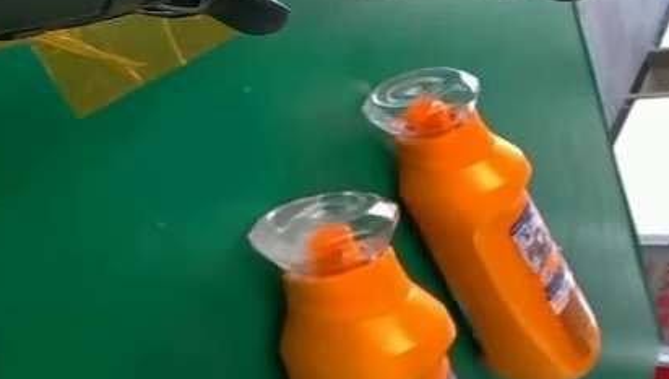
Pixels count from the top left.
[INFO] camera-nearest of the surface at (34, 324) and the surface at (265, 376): surface at (34, 324)
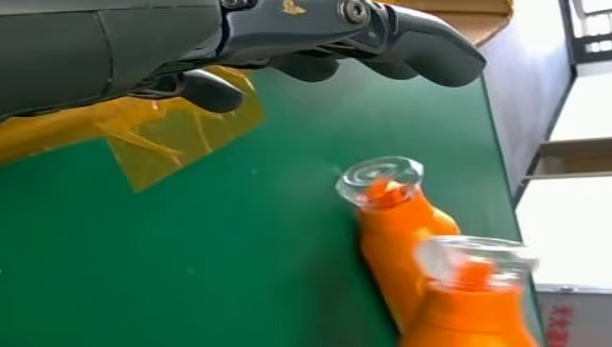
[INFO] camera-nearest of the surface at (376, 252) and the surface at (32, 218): surface at (32, 218)
